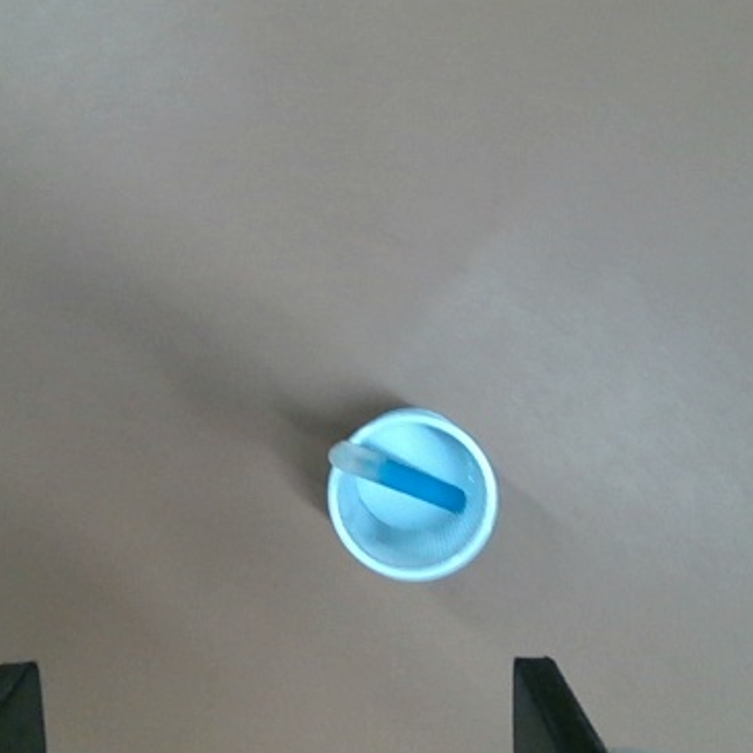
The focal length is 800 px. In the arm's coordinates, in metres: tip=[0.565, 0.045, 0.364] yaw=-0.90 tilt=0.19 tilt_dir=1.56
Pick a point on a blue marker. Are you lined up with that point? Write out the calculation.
Blue marker: at (351, 459)
Where the gripper would land: (382, 488)
Error right in the picture ≈ -0.014 m
Error up in the picture ≈ 0.019 m
Picture right, in the arm's axes = (cos(yaw), sin(yaw)) = (cos(-0.90), sin(-0.90)) = (0.622, -0.783)
Picture up, in the arm's axes = (-sin(yaw), cos(yaw)) = (0.783, 0.622)
Move = error right × picture right + error up × picture up = -0.014 × (0.622, -0.783) + 0.019 × (0.783, 0.622) = (0.006, 0.023) m
Goal = tip + move = (0.565, 0.045) + (0.006, 0.023) = (0.571, 0.068) m
Distance to move = √(0.006² + 0.023²) = 0.024 m
Lined up (within 0.02 m)? 0.024 ≥ 0.02, so no
